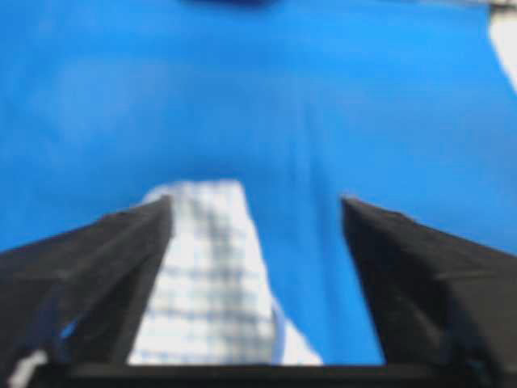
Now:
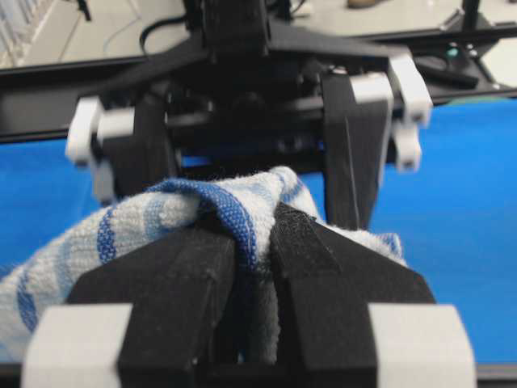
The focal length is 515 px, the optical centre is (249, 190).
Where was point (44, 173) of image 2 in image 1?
out of view
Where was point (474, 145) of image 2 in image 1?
[436, 37]
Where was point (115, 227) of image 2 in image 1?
moved
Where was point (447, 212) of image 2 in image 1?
[401, 86]
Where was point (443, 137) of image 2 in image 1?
[410, 25]
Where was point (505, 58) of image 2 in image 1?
out of view
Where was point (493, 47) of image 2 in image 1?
out of view
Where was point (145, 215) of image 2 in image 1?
moved
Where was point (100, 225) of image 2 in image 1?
moved
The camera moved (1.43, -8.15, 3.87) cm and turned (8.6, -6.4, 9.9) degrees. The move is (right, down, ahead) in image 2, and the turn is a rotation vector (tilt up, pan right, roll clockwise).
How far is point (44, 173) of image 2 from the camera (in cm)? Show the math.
Same point in image 1: out of view, so can't triangulate
Depth ~ 60.3 cm
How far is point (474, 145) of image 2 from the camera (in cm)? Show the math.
Same point in image 1: (436, 37)
Lens distortion: small
With the camera's turn undone = (436, 37) rotated by (-8.6, 6.4, -9.9) degrees = (472, 78)
Parallax in y = 78 - 145 = -67 px
Pixels from centre = 78 - 190 = -112 px
Depth = (focal length * move down - pixels from centre * move ahead) / parallax = (515 * (-8.15) - (-112) * 3.87) / (-67) = (-4197.25 - (-433.44)) / (-67) = -3763.81 / (-67) = 56.2 cm
